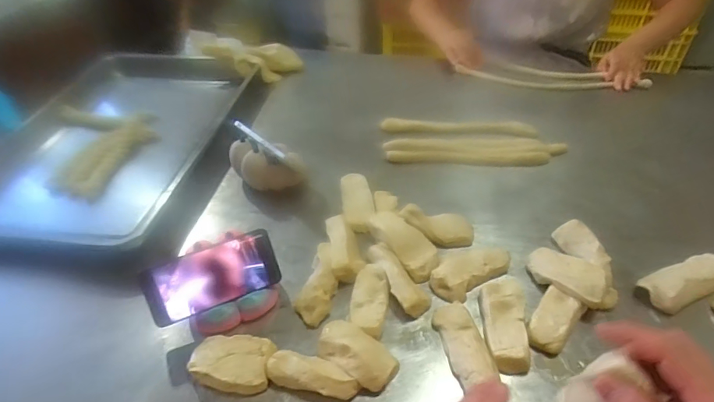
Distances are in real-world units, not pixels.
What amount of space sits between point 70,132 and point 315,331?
32.40 inches

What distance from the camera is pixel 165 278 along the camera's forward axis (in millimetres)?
580

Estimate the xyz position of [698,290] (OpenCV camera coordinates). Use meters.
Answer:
(0.443, 0.116, 0.597)

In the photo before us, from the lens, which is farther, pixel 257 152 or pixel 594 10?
pixel 594 10

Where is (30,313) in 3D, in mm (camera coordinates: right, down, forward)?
(-455, 157, 641)

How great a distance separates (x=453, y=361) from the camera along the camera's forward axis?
54.4cm

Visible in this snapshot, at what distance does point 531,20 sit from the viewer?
45.81 inches

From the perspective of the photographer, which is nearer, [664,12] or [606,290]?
[606,290]

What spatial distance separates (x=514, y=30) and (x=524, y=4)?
0.216 feet

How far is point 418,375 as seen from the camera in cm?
54.3

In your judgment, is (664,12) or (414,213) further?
(664,12)

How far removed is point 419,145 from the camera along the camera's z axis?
877 mm

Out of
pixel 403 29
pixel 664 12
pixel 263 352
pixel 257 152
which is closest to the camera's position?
pixel 263 352

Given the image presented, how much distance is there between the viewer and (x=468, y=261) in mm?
643

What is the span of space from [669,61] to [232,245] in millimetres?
1984

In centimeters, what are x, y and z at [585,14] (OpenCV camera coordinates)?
(55.3, -45.1, 111.1)

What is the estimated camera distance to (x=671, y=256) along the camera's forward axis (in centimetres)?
70.4

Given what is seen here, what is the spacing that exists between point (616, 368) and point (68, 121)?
3.765 ft

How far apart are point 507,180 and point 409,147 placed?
0.629ft

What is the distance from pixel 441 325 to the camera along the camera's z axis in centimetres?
57.7

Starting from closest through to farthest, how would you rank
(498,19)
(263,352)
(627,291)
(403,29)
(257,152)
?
(263,352) → (627,291) → (257,152) → (498,19) → (403,29)

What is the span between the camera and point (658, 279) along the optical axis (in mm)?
595

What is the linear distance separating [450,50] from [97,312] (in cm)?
90.0
